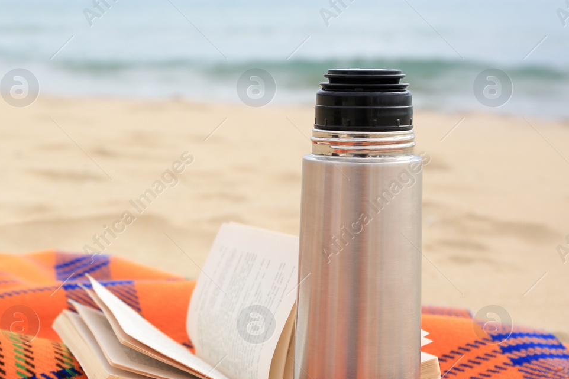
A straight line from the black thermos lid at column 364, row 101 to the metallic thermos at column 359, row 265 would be 9.1 centimetres long.
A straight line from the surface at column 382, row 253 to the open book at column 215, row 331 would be 18.9 centimetres long.
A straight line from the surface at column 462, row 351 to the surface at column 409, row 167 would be 27.8 centimetres long.
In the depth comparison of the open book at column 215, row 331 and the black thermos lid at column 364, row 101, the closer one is the black thermos lid.
